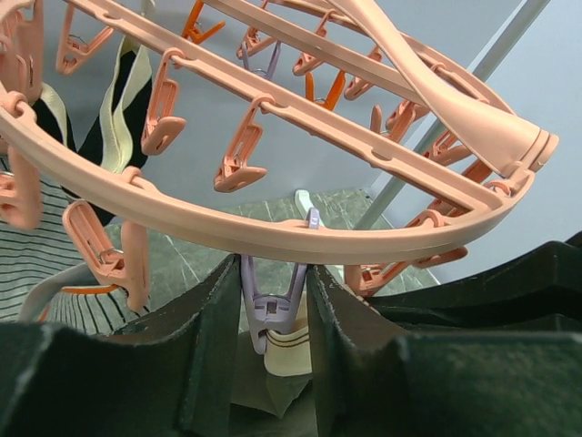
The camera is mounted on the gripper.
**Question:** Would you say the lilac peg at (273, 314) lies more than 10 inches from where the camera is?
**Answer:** nope

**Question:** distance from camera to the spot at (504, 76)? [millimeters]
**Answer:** around 740 millimeters

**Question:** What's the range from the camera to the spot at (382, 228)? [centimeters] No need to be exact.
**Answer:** around 91 centimeters

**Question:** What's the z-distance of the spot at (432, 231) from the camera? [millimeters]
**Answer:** around 121 millimeters

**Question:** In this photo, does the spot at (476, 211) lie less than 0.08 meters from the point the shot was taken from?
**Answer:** nope

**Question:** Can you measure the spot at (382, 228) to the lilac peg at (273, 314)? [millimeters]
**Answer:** around 791 millimeters

